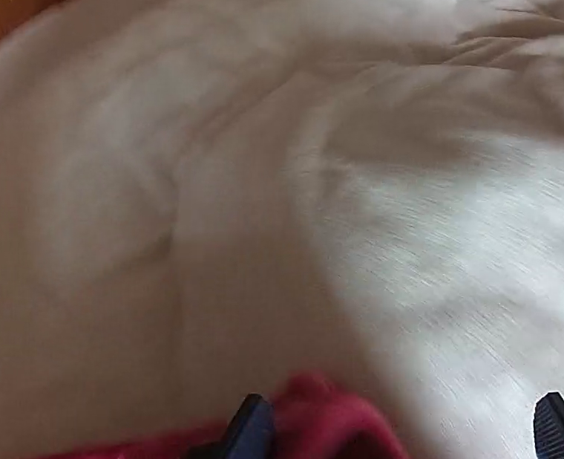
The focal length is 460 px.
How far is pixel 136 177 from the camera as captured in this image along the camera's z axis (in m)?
0.358

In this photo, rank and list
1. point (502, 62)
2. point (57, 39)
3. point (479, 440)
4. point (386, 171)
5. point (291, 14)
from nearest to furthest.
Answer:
point (479, 440) → point (386, 171) → point (502, 62) → point (291, 14) → point (57, 39)

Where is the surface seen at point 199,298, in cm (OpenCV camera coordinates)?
(-4.9, 3.9, 26.5)

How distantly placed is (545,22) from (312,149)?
288 millimetres

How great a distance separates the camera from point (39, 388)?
0.982 feet

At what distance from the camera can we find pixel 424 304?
0.173m

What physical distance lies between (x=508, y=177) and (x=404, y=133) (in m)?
0.066

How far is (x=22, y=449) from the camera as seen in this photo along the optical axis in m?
0.282

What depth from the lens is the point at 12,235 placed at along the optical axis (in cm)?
38.3

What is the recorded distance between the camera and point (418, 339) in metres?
0.168

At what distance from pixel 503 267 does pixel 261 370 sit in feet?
0.401

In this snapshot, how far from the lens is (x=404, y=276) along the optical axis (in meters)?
0.182

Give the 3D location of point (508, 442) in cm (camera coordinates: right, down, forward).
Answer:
(7.9, 7.7, 13.9)

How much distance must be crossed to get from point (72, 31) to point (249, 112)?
1050 mm

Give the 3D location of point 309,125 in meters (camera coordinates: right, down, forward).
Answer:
(0.014, -0.061, 0.269)

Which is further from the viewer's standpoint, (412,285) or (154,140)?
(154,140)

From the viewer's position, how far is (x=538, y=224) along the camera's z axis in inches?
6.39

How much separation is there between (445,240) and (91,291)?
10.05 inches

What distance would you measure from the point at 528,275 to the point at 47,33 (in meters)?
1.450

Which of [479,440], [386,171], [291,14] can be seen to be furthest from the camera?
[291,14]

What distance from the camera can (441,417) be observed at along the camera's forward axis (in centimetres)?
15.3

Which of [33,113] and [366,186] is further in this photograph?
[33,113]

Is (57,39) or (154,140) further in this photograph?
(57,39)
